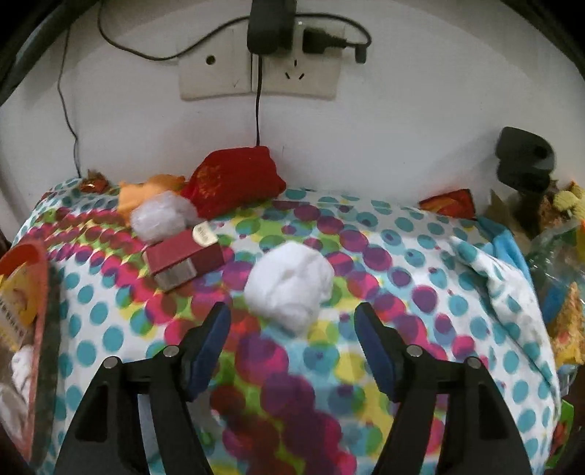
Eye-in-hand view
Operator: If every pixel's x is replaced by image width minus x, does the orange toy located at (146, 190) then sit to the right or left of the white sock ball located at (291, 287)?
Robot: Right.
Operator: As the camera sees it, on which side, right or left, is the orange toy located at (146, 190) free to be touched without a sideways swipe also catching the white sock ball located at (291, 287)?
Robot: Left.
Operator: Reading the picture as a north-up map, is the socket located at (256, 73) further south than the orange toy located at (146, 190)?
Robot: No.
